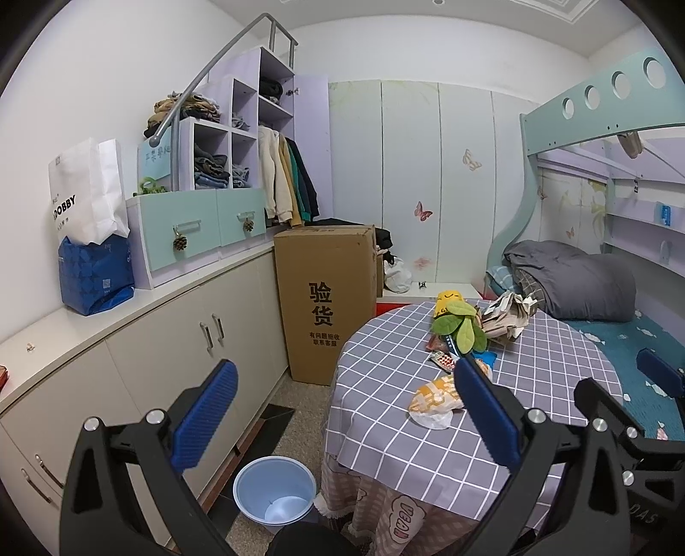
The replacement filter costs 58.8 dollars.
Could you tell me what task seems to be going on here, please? Possibly tidying up the table
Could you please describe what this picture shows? It shows a lived-in room with a cloth-covered table, a bed, cabinets, shelves of clothes and a large cardboard box, with black and blue gripper parts in the foreground.
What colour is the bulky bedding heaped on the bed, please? Dark grey
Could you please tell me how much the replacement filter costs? 58.8 dollars
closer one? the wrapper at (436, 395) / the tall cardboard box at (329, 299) the wrapper
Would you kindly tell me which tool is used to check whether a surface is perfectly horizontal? A spirit level
